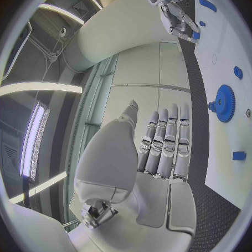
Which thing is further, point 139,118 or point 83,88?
point 83,88

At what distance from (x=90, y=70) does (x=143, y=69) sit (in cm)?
121.9

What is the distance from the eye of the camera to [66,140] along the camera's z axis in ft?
4.23

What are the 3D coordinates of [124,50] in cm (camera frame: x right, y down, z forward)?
(-4.4, -122.5, 125.1)

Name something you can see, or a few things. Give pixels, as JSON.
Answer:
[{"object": "gear", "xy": [224, 103]}]

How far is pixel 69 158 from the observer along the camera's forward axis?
130.2 cm

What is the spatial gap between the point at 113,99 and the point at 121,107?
18.2cm

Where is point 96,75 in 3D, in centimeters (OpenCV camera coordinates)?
(-71.3, -97.4, 160.5)

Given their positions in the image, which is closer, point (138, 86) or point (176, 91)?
point (176, 91)

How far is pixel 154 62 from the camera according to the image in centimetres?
97.7

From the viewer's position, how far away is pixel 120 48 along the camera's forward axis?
40.43 inches

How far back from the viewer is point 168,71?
2.883ft

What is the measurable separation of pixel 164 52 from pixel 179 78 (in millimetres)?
501

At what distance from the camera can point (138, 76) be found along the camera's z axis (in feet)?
3.40

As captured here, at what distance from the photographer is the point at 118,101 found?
42.89 inches

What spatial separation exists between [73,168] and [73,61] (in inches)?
73.91

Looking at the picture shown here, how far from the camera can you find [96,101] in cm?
173.6
